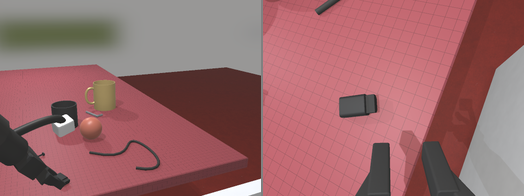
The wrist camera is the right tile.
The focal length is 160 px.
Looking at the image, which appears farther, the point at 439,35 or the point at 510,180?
the point at 510,180

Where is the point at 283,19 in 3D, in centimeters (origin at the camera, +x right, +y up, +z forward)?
(-14.9, 10.6, 21.1)

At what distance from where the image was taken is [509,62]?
75.3 centimetres

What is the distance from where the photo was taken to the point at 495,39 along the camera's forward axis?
37.94 inches

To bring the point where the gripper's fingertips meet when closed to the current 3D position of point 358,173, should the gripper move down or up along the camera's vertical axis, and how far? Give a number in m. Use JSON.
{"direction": "down", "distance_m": 0.040}

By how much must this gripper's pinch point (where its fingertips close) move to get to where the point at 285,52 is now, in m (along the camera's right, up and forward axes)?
(-0.145, 0.092, 0.099)

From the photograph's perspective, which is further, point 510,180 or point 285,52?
point 510,180

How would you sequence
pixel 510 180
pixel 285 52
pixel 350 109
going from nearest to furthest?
pixel 350 109
pixel 285 52
pixel 510 180

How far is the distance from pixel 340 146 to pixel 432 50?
0.443 ft

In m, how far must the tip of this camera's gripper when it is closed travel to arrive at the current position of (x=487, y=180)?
0.598

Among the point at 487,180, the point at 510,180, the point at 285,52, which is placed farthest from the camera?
the point at 487,180

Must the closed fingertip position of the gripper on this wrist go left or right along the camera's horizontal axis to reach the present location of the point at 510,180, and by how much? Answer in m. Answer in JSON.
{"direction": "right", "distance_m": 0.307}

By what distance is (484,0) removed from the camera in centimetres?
102.3

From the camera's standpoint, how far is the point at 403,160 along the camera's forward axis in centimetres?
14.4

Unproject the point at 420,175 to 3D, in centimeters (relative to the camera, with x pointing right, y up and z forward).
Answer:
(16.0, -45.4, 92.1)

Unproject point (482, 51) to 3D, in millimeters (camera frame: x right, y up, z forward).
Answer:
(554, 290, 969)

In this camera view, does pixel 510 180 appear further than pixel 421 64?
Yes

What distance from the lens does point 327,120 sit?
16.9 centimetres

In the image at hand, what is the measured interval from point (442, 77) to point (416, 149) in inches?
2.85

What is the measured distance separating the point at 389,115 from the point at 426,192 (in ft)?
3.053

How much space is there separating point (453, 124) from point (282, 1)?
92.6 cm

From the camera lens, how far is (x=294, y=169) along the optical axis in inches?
6.57

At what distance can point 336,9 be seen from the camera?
0.635 ft

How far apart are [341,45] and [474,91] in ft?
3.060

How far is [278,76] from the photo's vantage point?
19.5 cm

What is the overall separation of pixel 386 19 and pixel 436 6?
5.5cm

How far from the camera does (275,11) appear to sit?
217mm
